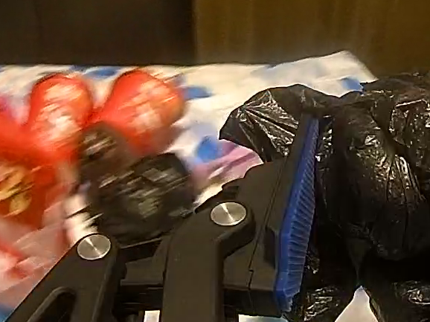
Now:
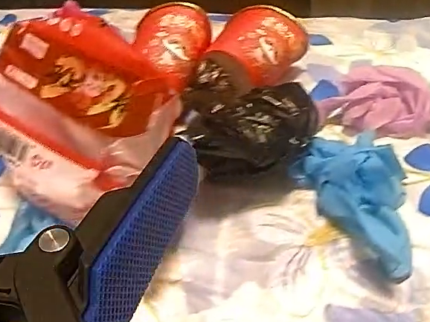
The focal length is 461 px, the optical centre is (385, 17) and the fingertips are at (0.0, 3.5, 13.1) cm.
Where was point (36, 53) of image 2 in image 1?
out of view
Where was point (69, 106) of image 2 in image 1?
out of view
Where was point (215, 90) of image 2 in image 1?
[103, 161]
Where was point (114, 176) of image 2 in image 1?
[24, 266]
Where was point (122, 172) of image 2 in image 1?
[31, 264]
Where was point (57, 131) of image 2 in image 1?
out of view
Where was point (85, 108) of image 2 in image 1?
out of view
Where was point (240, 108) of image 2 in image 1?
[127, 183]
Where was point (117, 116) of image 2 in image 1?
[19, 202]
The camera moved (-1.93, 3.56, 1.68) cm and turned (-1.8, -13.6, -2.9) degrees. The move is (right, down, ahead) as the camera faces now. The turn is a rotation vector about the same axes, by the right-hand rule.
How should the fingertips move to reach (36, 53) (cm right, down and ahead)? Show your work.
Match in image 1: out of view, so can't triangulate
Depth by eye ≈ 21.8 cm
Right of the camera ≈ -21.0 cm
Down from the camera ≈ 2.2 cm
From the fingertips = (right, down, depth) - fingertips = (-21.0, 2.2, 21.8) - (0.0, 3.5, 13.1) = (-21.0, -1.3, 8.7) cm
If I closed now, would that point be between the fingertips? no
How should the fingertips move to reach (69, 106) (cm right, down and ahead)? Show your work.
Match in image 1: out of view, so can't triangulate
Depth by eye ≈ 21.2 cm
Right of the camera ≈ -17.9 cm
Down from the camera ≈ 5.1 cm
From the fingertips = (right, down, depth) - fingertips = (-17.9, 5.1, 21.2) - (0.0, 3.5, 13.1) = (-17.9, 1.6, 8.1) cm
If I closed now, would that point be between the fingertips? no
